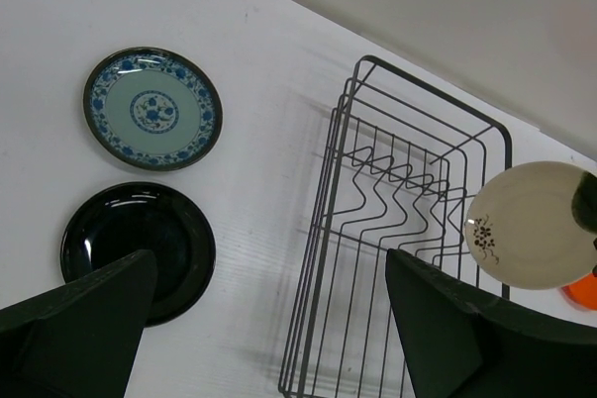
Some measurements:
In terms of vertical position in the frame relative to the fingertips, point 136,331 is further down.
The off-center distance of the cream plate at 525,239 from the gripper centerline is 28.8 centimetres right.
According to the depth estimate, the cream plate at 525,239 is 44.7 centimetres from the camera.
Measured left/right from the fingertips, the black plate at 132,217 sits 15.3 centimetres left.
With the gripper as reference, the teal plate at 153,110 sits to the left.
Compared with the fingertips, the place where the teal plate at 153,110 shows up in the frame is higher.
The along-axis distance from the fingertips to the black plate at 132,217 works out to 17.5 centimetres.
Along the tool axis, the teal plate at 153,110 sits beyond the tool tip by 29.2 centimetres.
